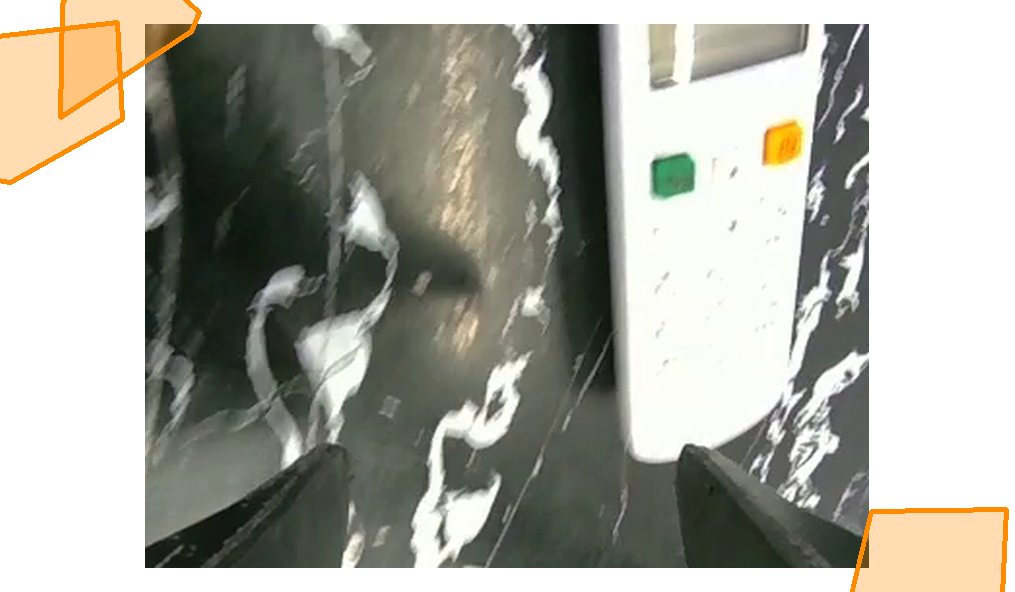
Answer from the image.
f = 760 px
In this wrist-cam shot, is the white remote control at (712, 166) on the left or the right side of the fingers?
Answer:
Going by the photo, right.
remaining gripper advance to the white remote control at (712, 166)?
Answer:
About 2.4 inches.
